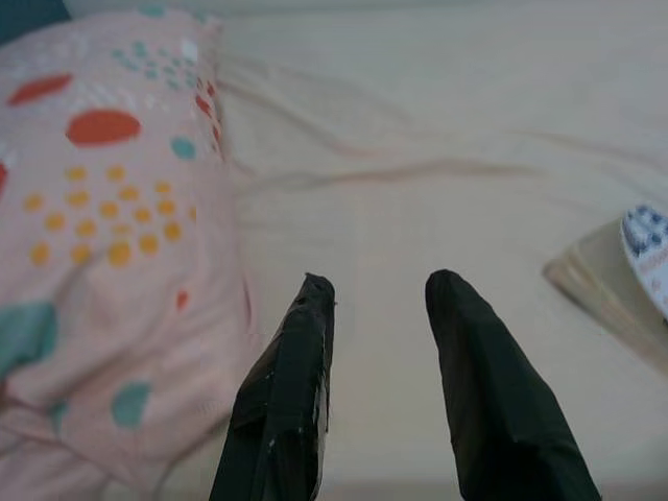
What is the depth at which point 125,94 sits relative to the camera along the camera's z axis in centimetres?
40.3

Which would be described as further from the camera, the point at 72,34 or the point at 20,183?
the point at 72,34

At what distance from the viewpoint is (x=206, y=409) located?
0.896ft

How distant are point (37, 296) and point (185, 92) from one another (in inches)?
11.11

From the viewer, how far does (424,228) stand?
1.473 ft

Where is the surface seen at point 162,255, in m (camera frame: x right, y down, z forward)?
(-0.121, 0.000, 0.293)

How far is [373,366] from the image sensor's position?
35.3 cm

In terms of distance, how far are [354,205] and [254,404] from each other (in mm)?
420

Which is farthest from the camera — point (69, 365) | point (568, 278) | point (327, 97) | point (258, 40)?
point (258, 40)

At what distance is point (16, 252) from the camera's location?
27.0 cm

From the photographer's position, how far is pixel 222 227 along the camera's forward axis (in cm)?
35.4

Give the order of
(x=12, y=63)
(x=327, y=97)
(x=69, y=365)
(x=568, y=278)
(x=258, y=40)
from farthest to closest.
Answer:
1. (x=258, y=40)
2. (x=327, y=97)
3. (x=12, y=63)
4. (x=568, y=278)
5. (x=69, y=365)

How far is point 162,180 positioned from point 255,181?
0.182m

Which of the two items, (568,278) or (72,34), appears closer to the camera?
(568,278)

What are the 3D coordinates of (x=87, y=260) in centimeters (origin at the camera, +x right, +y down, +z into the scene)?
(-16.1, 0.3, 27.2)

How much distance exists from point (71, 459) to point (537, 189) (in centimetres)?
49.5

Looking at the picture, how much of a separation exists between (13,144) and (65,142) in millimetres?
40

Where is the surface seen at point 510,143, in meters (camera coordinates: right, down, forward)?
(0.213, -0.138, 0.526)

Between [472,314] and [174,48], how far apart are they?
0.554m

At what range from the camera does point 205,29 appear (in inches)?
24.29

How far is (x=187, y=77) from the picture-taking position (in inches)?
19.05

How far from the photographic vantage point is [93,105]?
37.9 cm

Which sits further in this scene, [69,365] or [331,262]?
[331,262]
